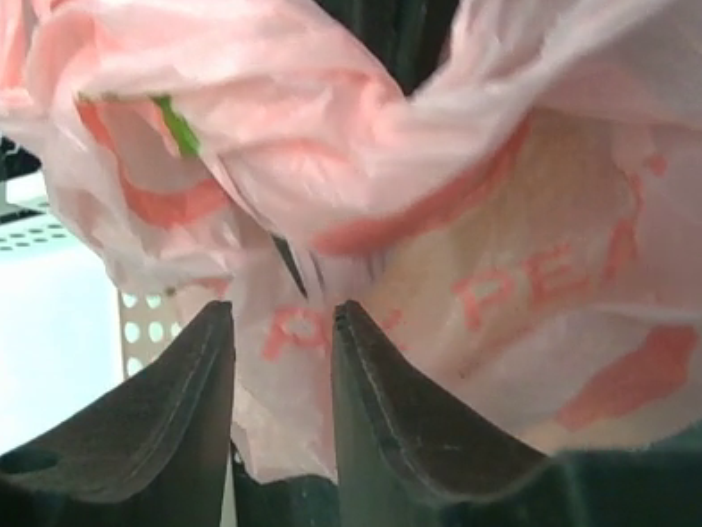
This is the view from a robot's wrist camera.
Between the spot at <149, 6> and the spot at <104, 211>, which is nearer the lens? spot at <149, 6>
What's the camera's distance to the spot at <63, 474> in mm? 68
Check whether the distance from the camera to the spot at <488, 18> is below 300 millimeters. Reply YES or NO. YES.
What distance is the spot at <165, 206> from the camera at in mm? 156
which one is more distant the spot at <397, 56> or the spot at <420, 409> spot at <397, 56>
